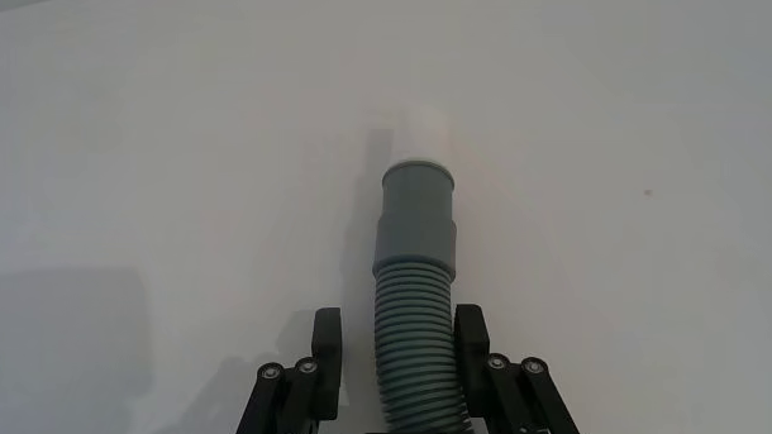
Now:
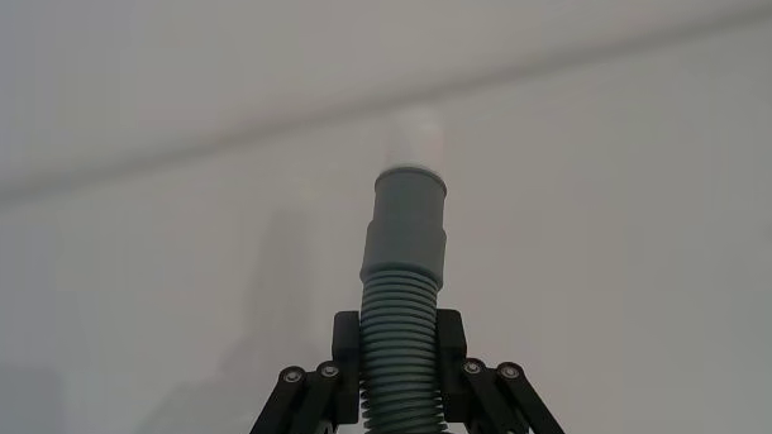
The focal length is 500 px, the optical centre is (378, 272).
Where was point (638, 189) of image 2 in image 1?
out of view
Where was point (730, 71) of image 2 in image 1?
out of view
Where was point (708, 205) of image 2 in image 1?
out of view
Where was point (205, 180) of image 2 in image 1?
out of view
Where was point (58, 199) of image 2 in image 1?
out of view
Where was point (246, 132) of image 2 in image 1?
out of view
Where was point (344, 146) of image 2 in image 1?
out of view
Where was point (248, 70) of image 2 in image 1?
out of view
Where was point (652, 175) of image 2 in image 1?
out of view
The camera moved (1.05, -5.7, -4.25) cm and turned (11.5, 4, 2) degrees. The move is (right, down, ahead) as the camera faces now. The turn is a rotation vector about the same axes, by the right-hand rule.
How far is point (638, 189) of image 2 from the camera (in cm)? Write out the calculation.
Match in image 1: out of view, so can't triangulate
Estimated depth ≈ 29.8 cm
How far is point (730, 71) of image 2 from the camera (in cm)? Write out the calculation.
Match in image 1: out of view, so can't triangulate
Estimated depth ≈ 34.2 cm
